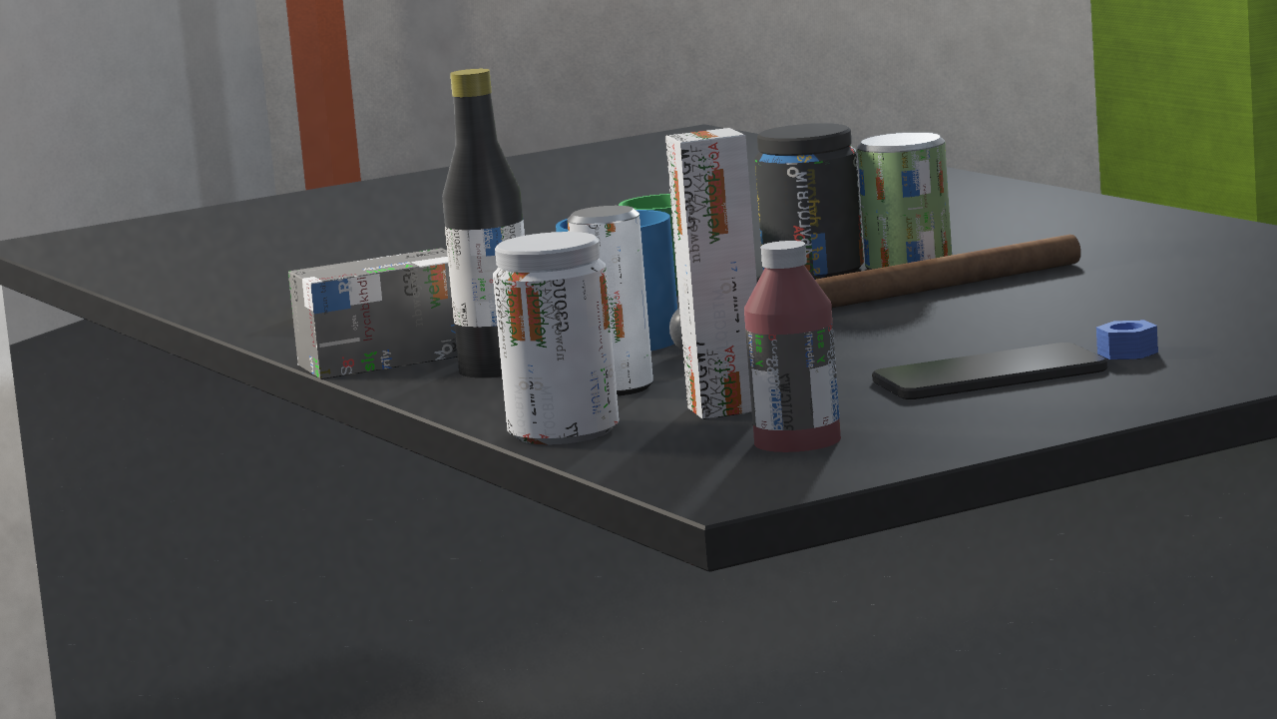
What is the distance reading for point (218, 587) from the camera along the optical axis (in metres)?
4.58

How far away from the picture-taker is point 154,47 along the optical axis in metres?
6.71

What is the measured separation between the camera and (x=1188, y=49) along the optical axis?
4891mm

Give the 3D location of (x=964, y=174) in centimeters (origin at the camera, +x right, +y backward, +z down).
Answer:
(31.8, -327.9, -18.1)

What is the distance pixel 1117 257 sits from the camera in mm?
2815

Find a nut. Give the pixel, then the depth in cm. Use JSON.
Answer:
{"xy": [1126, 340], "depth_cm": 244.0}

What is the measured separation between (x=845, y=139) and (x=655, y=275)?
29.3 cm

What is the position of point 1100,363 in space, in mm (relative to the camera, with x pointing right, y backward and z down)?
(332, -2409, 3)

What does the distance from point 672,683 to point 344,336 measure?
4.868 feet

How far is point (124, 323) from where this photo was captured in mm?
2983

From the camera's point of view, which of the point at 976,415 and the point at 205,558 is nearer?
the point at 976,415

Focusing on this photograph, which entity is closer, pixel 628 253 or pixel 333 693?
pixel 628 253

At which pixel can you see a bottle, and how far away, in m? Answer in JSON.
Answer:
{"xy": [791, 355], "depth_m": 2.243}

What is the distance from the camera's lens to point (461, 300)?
2.56 meters

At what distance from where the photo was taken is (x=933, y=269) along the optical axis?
2.73 m

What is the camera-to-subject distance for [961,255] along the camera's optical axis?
9.015 feet

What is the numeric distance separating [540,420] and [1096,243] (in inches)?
29.01

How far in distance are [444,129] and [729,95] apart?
26.28 inches
